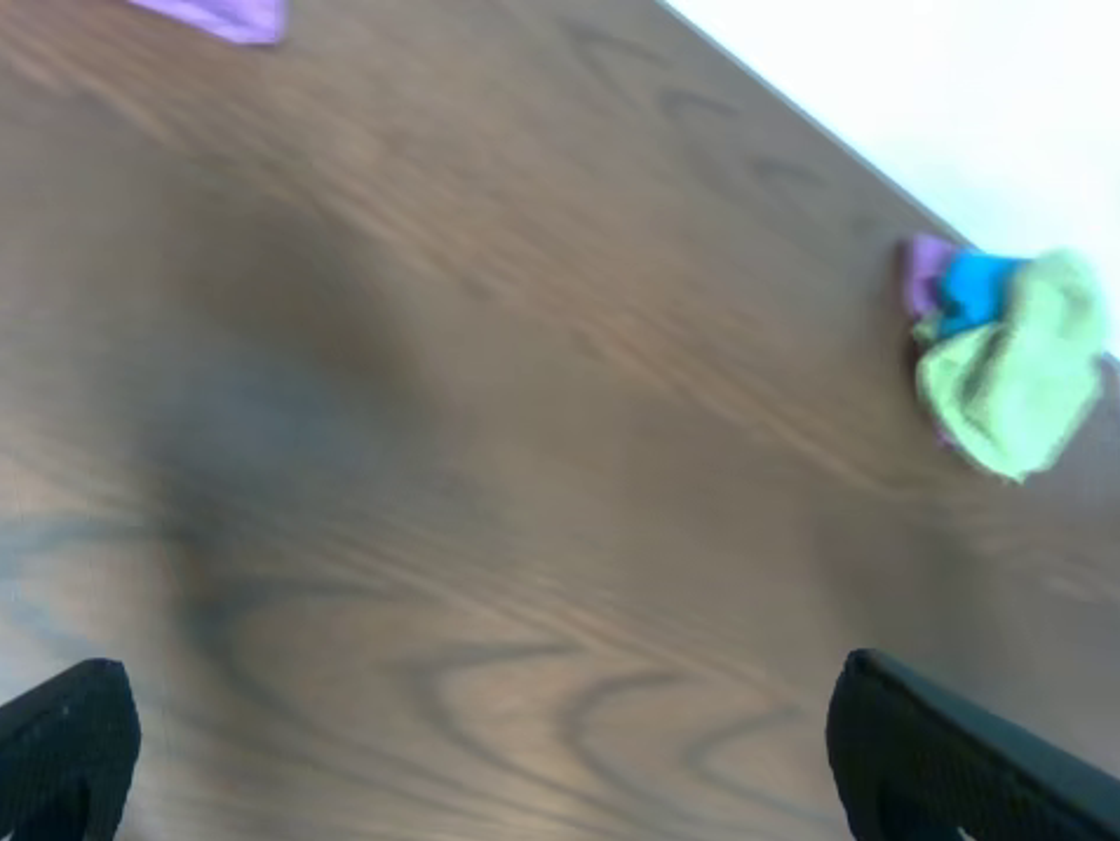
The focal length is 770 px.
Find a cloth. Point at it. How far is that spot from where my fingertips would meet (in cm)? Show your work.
Where the fingertips would meet: pixel (460, 694), depth ≈ 9.5 cm
Cloth: pixel (1008, 377), depth ≈ 63.5 cm
Ahead = object depth - fingertip depth = 63.5 - 9.5 = 54.0 cm
Right of the fingertips ≈ 45.5 cm
Down from the fingertips ≈ -7.3 cm
Distance = √(ahead² + right² + down²) = √(54.0² + 45.5² + (-7.3)²) = 71.0 cm
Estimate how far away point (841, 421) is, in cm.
61.6
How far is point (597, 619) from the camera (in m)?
0.45
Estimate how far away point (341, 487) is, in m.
0.39
